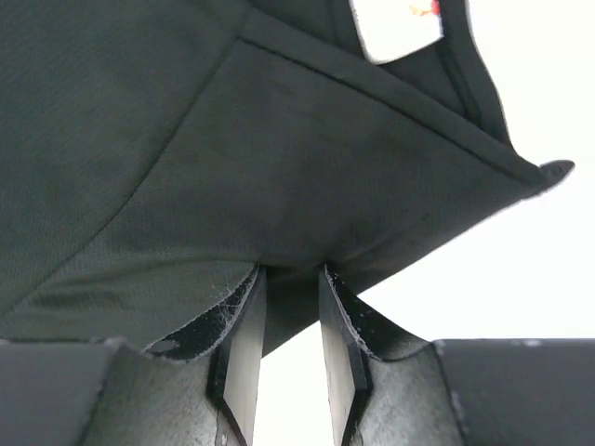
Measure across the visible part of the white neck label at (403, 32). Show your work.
Real size ≈ 3.0 cm
Edge pixels: (357, 32), (442, 32)
Size in pixels = 442 − 357 = 85 px
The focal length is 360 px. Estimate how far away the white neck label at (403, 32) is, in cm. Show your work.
Distance = focal length × real size / size in pixels = 360 × 3.0 / 85 = 12.7 cm
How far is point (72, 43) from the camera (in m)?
0.116
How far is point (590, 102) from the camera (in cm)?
14.1
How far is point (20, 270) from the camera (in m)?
0.140
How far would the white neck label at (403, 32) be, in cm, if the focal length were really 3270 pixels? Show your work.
Distance = focal length × real size / size in pixels = 3270 × 3.0 / 85 = 115.4 cm
